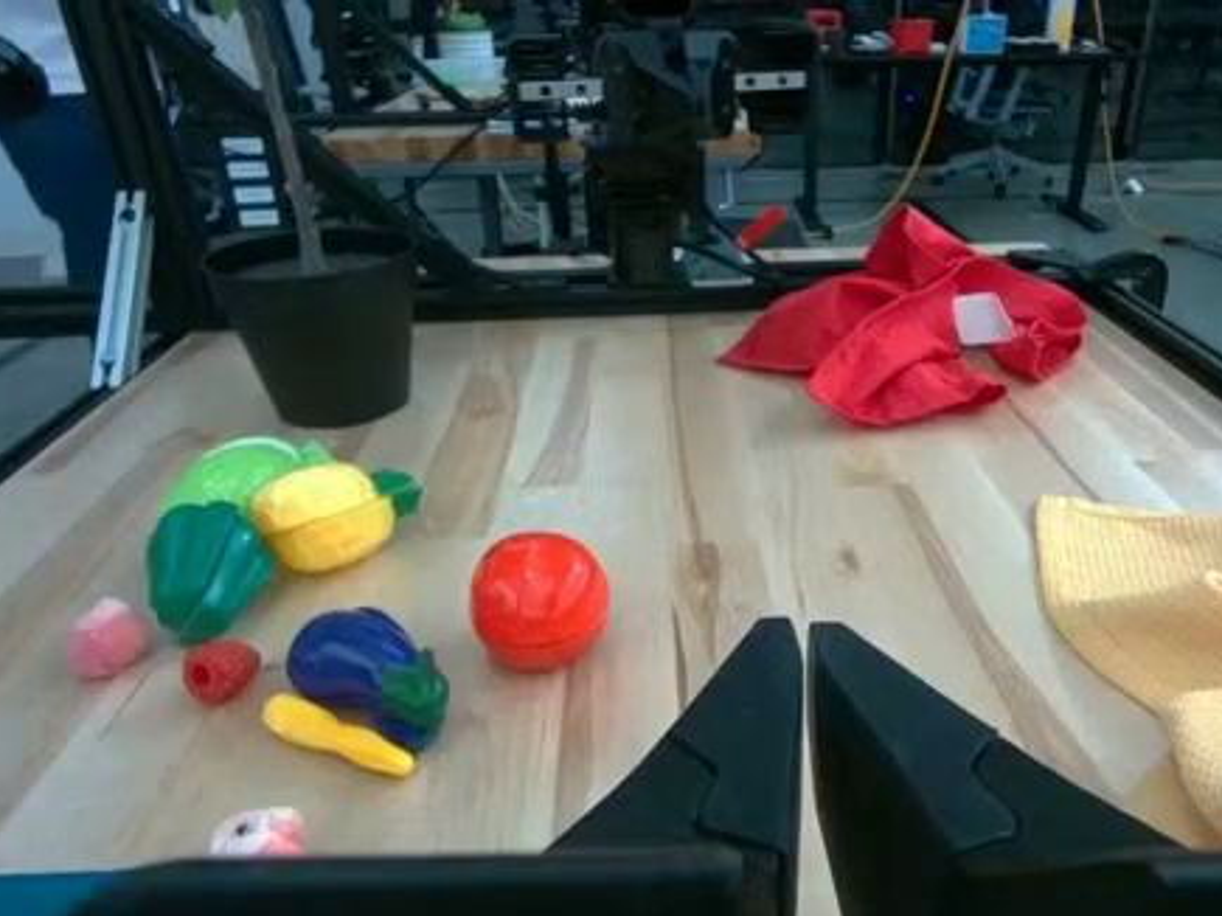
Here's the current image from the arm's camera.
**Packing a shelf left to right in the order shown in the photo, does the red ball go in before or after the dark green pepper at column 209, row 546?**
after

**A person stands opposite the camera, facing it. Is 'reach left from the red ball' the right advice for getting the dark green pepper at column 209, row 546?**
no

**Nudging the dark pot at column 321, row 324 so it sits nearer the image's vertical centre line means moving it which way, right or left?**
right

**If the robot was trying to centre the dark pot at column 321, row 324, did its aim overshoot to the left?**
no

